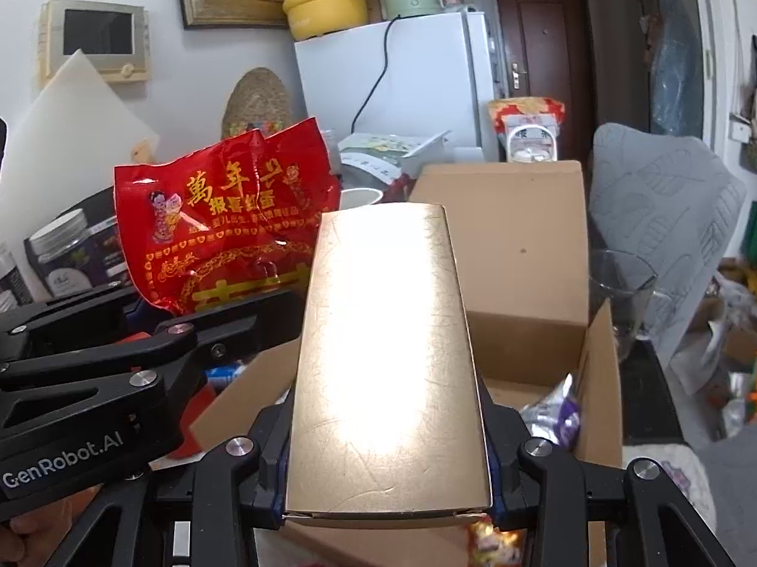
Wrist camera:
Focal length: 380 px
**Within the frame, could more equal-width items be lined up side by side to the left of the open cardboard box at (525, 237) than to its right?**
yes

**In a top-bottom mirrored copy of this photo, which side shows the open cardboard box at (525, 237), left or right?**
right

